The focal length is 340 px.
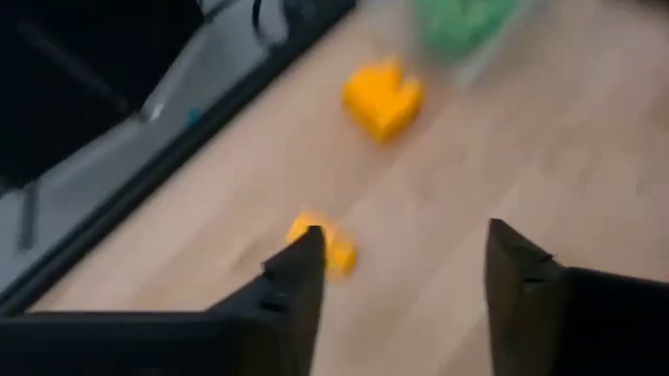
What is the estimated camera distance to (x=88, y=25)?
1.052m

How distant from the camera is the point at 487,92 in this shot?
33.1 centimetres

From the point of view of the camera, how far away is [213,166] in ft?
1.111

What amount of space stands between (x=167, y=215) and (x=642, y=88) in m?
0.466

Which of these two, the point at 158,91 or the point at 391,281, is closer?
the point at 391,281

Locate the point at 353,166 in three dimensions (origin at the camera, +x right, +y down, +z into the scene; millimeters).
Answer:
(16, -23, 322)

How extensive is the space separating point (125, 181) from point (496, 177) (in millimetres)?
350

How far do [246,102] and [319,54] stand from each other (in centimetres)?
9.5

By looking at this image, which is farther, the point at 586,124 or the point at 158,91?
the point at 158,91

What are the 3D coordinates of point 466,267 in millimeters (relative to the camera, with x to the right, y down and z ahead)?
(108, 64, 281)

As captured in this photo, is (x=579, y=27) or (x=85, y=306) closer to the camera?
(x=85, y=306)

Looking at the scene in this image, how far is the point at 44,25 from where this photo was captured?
37.44 inches

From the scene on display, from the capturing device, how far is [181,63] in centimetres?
144.1

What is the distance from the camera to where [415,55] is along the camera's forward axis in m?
0.353

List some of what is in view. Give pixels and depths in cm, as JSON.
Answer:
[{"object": "smaller yellow block", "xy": [340, 254], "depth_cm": 27.7}]

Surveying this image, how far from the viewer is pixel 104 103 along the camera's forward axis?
1248 millimetres

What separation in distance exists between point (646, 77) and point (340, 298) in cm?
35.1

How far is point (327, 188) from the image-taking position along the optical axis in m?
0.318
